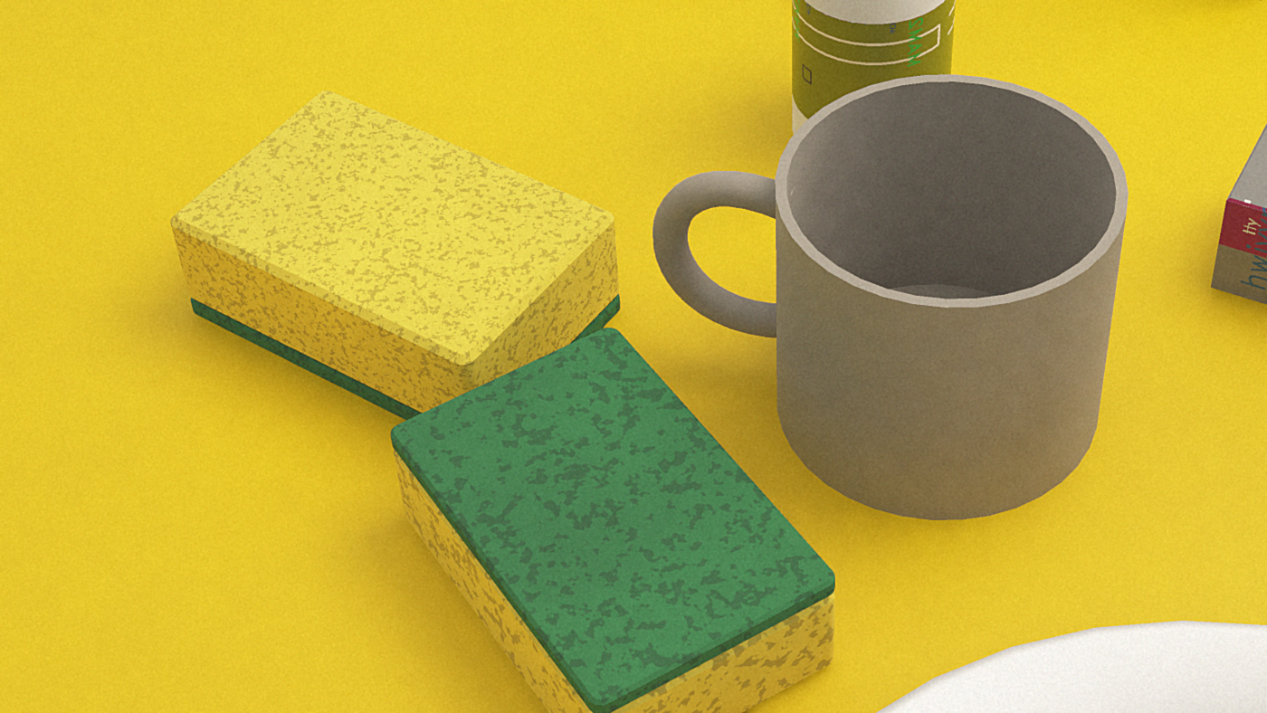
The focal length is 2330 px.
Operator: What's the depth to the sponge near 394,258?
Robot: 65.6 centimeters
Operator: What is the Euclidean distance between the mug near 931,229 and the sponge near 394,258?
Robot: 15.4 centimeters
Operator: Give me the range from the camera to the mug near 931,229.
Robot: 67.2 centimeters
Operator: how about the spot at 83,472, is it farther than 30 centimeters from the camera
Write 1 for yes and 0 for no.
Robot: 1
